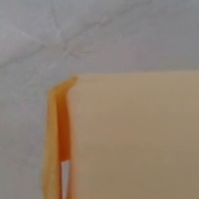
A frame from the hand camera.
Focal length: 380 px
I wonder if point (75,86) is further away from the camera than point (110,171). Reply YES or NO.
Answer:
YES.
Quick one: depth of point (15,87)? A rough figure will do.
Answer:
Approximately 0.16 metres.
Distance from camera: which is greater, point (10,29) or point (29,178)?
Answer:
Point (10,29).
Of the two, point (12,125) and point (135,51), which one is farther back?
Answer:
Point (135,51).
